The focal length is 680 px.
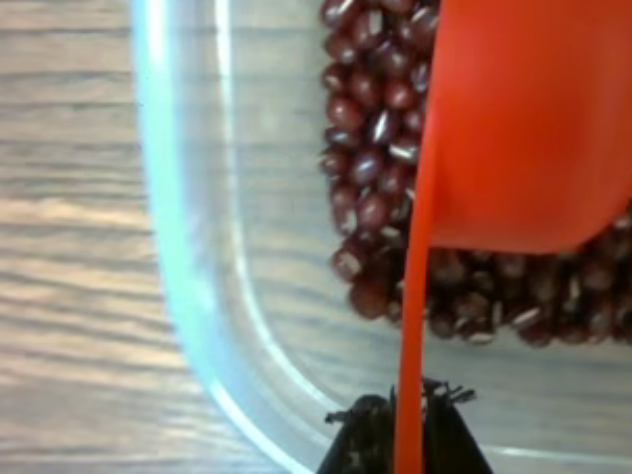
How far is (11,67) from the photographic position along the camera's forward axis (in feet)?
0.562

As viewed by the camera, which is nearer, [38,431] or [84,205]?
[84,205]

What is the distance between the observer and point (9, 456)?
21.5 centimetres

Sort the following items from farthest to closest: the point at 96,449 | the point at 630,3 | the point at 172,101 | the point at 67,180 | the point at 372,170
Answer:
the point at 96,449, the point at 67,180, the point at 172,101, the point at 372,170, the point at 630,3

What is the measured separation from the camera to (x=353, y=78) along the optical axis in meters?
0.130

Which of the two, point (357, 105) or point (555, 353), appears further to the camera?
point (555, 353)

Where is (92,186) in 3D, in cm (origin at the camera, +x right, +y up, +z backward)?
(-5.5, 1.3, -17.8)

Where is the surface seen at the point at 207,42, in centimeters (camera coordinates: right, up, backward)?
(-2.4, 4.4, -15.5)

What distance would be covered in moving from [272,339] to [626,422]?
94mm

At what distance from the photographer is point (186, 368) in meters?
0.191

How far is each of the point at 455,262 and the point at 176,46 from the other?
7.9 centimetres

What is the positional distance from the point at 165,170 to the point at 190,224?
0.046 ft

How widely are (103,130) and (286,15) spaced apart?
0.179 feet

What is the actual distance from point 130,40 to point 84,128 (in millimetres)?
25

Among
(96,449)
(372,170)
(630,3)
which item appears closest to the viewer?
(630,3)

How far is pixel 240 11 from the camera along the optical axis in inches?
6.00

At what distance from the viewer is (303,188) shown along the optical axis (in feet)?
0.538

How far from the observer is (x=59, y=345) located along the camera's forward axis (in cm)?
19.7

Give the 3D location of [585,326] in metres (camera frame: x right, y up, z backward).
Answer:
(0.052, -0.017, -0.125)

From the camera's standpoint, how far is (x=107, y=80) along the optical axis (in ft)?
0.547

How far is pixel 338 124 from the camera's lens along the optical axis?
0.429ft

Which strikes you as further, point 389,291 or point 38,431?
point 38,431

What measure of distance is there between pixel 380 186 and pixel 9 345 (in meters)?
0.124
